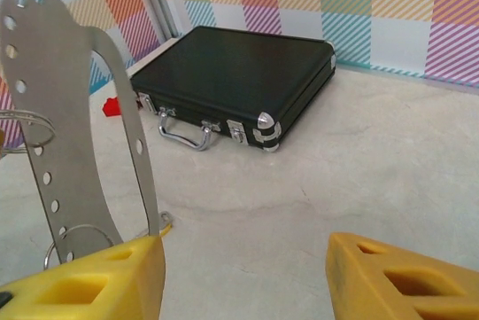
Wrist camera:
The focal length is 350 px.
Query: Should an alarm that triggers when the silver handle is left of the gripper in the camera view stay silent?
Result: no
Query: Suppose the picture were reflected as in a mirror. Where would the silver handle sit relative to the gripper, right or left?
Result: right
